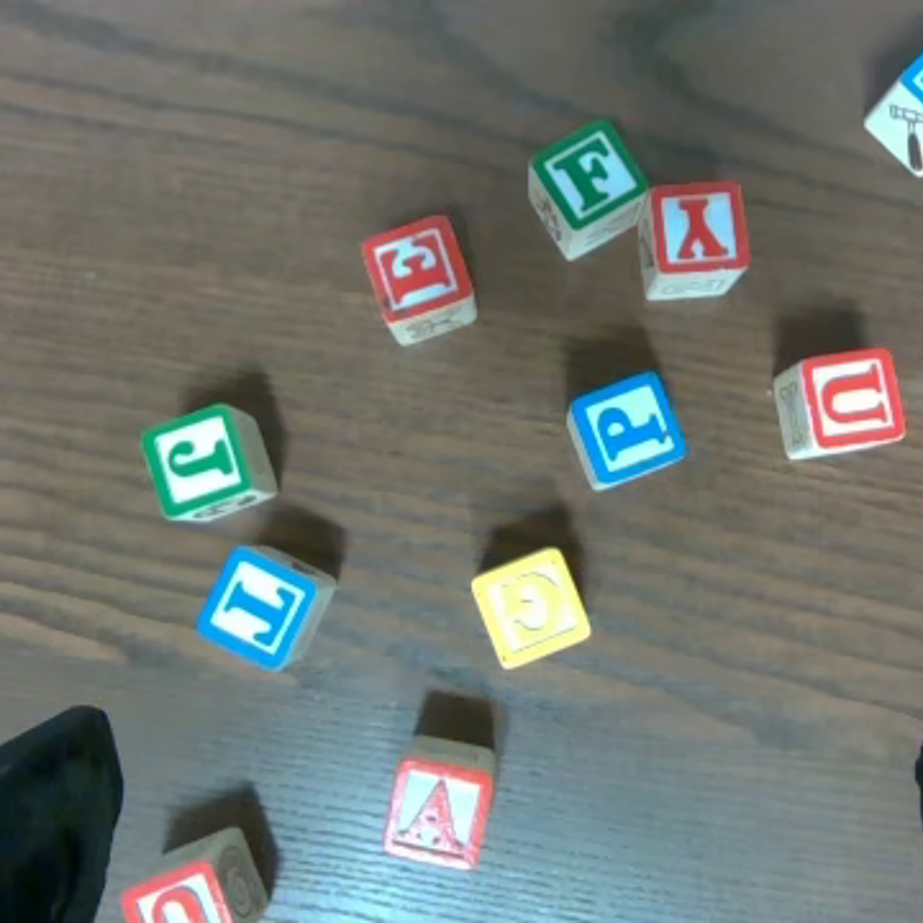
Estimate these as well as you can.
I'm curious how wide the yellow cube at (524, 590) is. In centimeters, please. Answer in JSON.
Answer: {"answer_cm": 3.0}
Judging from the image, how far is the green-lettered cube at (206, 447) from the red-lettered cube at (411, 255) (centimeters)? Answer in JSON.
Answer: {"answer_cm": 9.1}
